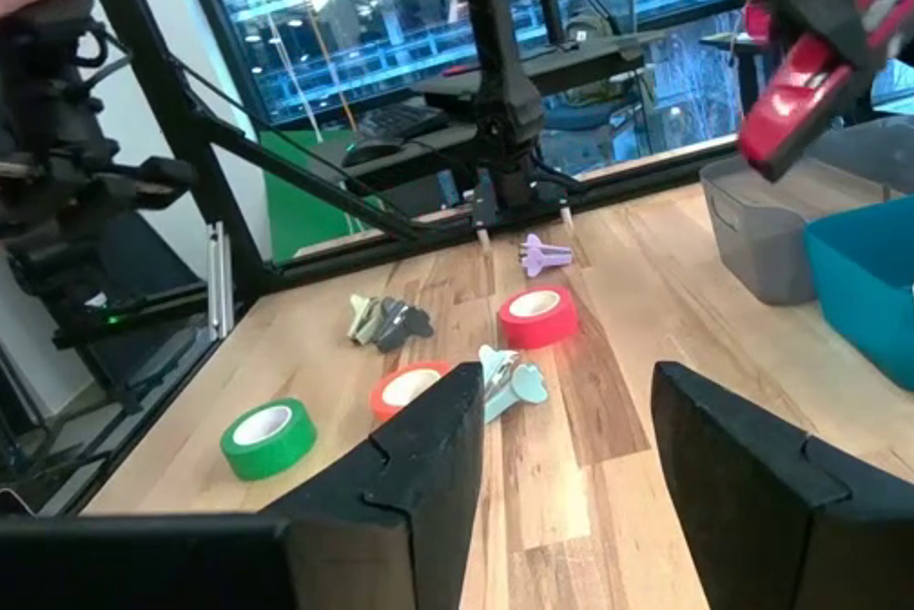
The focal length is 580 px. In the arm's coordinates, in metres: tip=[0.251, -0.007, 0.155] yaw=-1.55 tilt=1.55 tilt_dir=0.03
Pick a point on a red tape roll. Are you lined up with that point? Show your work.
Red tape roll: pixel (539, 313)
Where the gripper would land if lowered straight down: below the picture
Gap right in the picture ≈ -0.033 m
Gap up in the picture ≈ 0.339 m
Picture right, in the arm's axes = (cos(yaw), sin(yaw)) = (cos(-1.55), sin(-1.55)) = (0.021, -1.000)
Picture up, in the arm's axes = (-sin(yaw), cos(yaw)) = (1.000, 0.021)
Move = gap right × picture right + gap up × picture up = -0.033 × (0.021, -1.000) + 0.339 × (1.000, 0.021) = (0.338, 0.040) m
Goal = tip + move = (0.251, -0.007) + (0.338, 0.040) = (0.589, 0.033) m
Distance to move = √(0.338² + 0.040²) = 0.340 m
Lined up (within 0.02 m)? 0.340 ≥ 0.02, so no
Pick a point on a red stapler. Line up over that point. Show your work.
Red stapler: pixel (838, 55)
Where the gripper would land if lowered straight down: below the picture
Gap right in the picture ≈ 0.221 m
Gap up in the picture ≈ 0.349 m
Picture right, in the arm's axes = (cos(yaw), sin(yaw)) = (cos(-1.55), sin(-1.55)) = (0.021, -1.000)
Picture up, in the arm's axes = (-sin(yaw), cos(yaw)) = (1.000, 0.021)
Move = gap right × picture right + gap up × picture up = 0.221 × (0.021, -1.000) + 0.349 × (1.000, 0.021) = (0.354, -0.214) m
Goal = tip + move = (0.251, -0.007) + (0.354, -0.214) = (0.605, -0.221) m
Distance to move = √(0.354² + (-0.214)²) = 0.414 m
Lined up before moving (within 0.02 m)? 0.414 ≥ 0.02, so no
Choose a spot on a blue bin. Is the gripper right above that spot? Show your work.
Blue bin: pixel (902, 238)
Where the gripper would land if lowered straight down: below the picture
Gap right in the picture ≈ 0.228 m
Gap up in the picture ≈ 0.289 m
Picture right, in the arm's axes = (cos(yaw), sin(yaw)) = (cos(-1.55), sin(-1.55)) = (0.021, -1.000)
Picture up, in the arm's axes = (-sin(yaw), cos(yaw)) = (1.000, 0.021)
Move = gap right × picture right + gap up × picture up = 0.228 × (0.021, -1.000) + 0.289 × (1.000, 0.021) = (0.294, -0.222) m
Goal = tip + move = (0.251, -0.007) + (0.294, -0.222) = (0.545, -0.229) m
Distance to move = √(0.294² + (-0.222)²) = 0.368 m
Lined up (within 0.02 m)? 0.368 ≥ 0.02, so no
